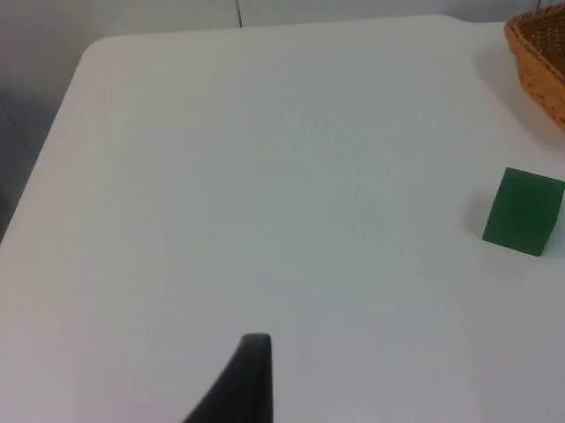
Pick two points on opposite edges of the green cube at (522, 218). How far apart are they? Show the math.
Physical size ~ 6.6 cm
Edge pixels: (513, 249), (535, 175)
Size in pixels = sqrt((535 - 513)**2 + (249 - 175)**2) = 77 px
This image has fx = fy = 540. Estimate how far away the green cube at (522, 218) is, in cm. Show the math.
Distance from the camera = focal length * physical size / size in pixels = 540 * 6.6 / 77 = 46.3 cm
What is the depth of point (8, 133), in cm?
88.5
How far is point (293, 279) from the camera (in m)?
0.48
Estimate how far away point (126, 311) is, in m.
0.47
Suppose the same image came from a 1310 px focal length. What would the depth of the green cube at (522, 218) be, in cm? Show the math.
Distance from the camera = focal length * physical size / size in pixels = 1310 * 6.6 / 77 = 112.3 cm
